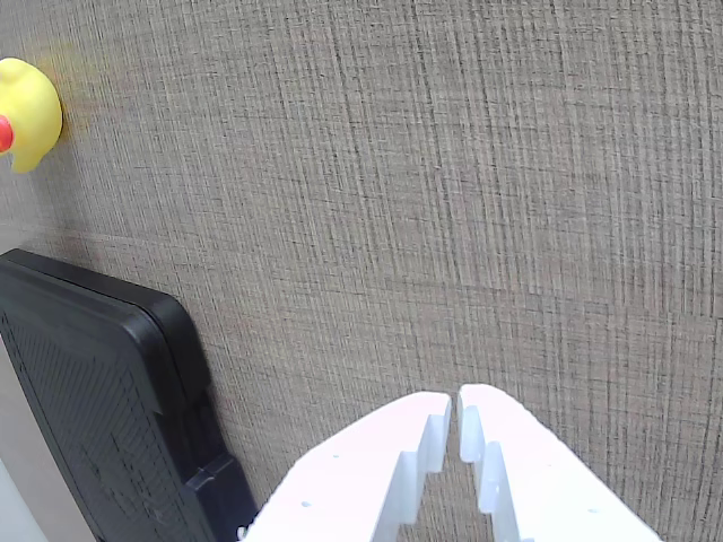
I'd like the distance from the camera to the surface at (x=480, y=373). A rough figure will do. Answer: Estimated at 5 inches.
